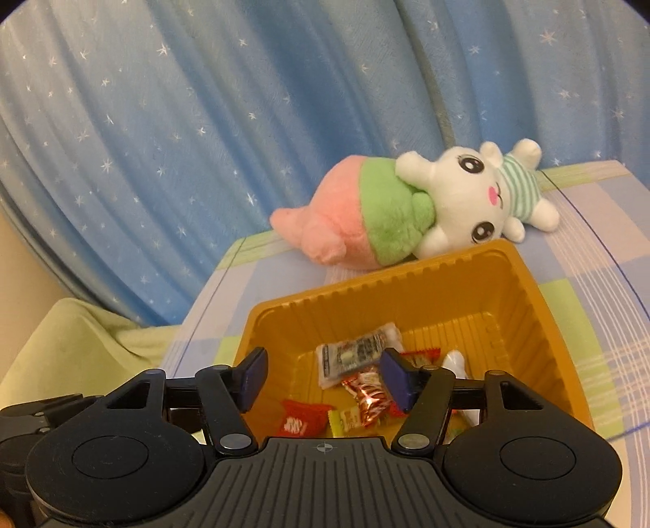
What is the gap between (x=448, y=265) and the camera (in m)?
0.255

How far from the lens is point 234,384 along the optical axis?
9.4 cm

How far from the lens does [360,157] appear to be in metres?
0.348

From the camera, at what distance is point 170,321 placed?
1048 millimetres

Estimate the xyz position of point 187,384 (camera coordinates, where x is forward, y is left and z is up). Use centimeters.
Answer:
(8.4, 4.2, -3.2)

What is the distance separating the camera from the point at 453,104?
400 millimetres

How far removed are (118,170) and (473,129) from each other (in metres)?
0.782

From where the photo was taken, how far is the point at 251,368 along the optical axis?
4.14 inches

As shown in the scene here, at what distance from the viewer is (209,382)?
0.276 feet

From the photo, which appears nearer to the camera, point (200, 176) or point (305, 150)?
point (305, 150)

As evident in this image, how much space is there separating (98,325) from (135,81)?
92.9 centimetres

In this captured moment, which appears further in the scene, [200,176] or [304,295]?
[200,176]

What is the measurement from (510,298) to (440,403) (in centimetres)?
19.9

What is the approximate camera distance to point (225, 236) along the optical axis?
71.8 centimetres

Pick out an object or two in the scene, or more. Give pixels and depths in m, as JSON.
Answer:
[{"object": "white plush rabbit", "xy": [479, 195], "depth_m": 0.278}, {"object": "shiny red-gold candy", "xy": [367, 399], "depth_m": 0.234}, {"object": "pink-and-green plush carrot", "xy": [358, 215], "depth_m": 0.310}, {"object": "grey-and-white packet", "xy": [353, 353], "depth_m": 0.279}, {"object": "yellow plastic tray", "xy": [540, 325], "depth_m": 0.171}]

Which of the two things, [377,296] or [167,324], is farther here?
[167,324]

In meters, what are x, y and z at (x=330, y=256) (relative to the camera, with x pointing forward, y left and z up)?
(0.291, -0.006, 0.024)

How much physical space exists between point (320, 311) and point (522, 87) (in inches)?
19.87
